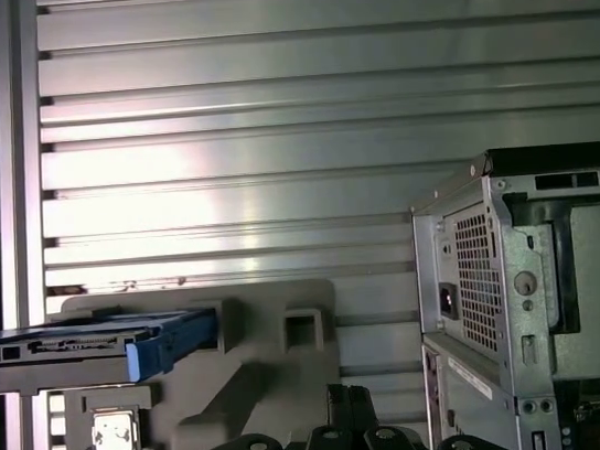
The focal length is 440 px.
How far does the camera sit from the disk at pixel (78, 347)? [cm] Number only.

19.9

between the spot at (108, 425) and the spot at (558, 303) which is further from camera

spot at (108, 425)

Okay, the spot at (73, 229) versus the spot at (451, 246): which one's closer to the camera?

spot at (451, 246)

The spot at (246, 149) is how far from the camera? [cm] Number only.

36.1

